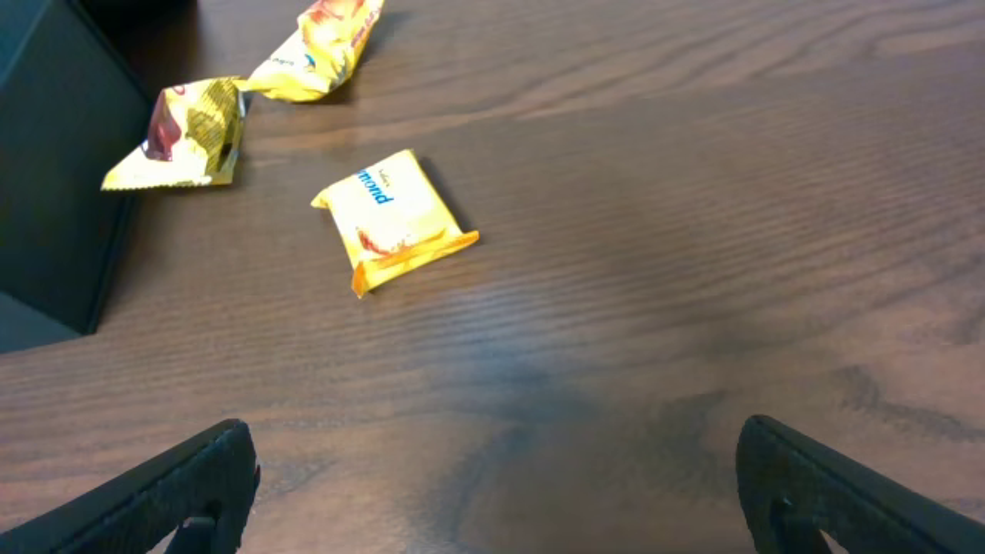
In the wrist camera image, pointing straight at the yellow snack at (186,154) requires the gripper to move up.
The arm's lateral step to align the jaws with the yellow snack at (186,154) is 6.3 inches to the left.
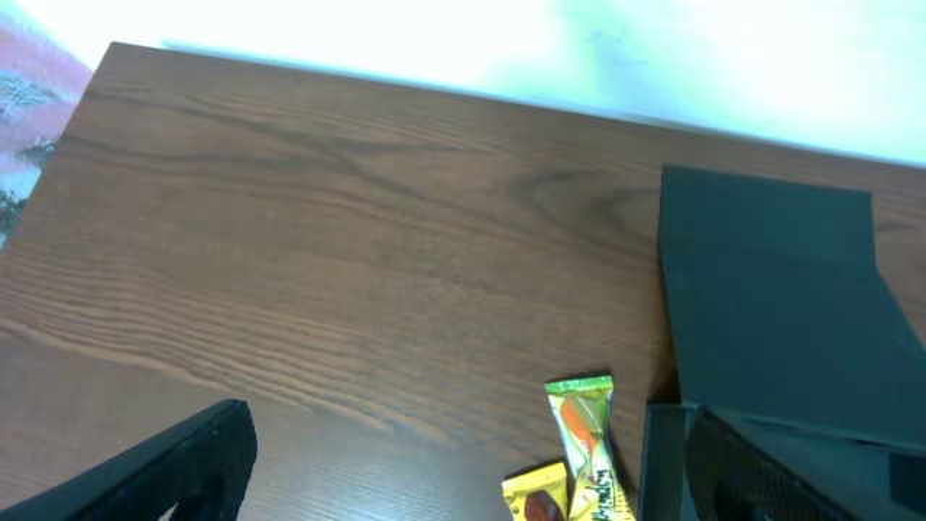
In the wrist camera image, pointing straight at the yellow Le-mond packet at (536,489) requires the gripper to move down.
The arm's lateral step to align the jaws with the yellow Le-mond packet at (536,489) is 2.3 inches to the right.
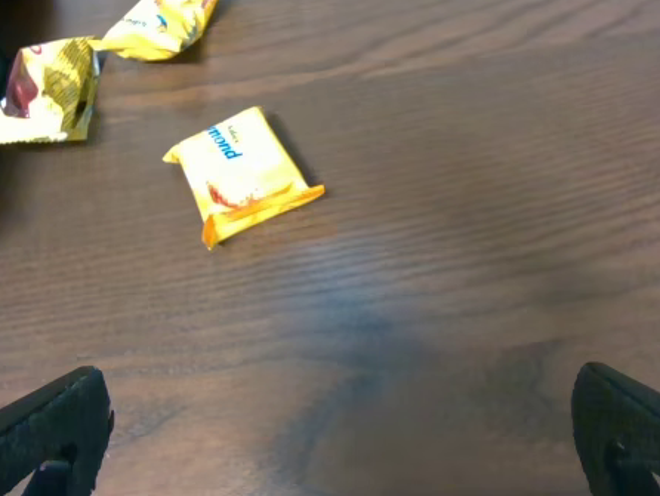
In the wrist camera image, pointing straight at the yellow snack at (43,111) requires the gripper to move up.
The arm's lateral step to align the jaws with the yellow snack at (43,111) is 6.3 inches to the left.
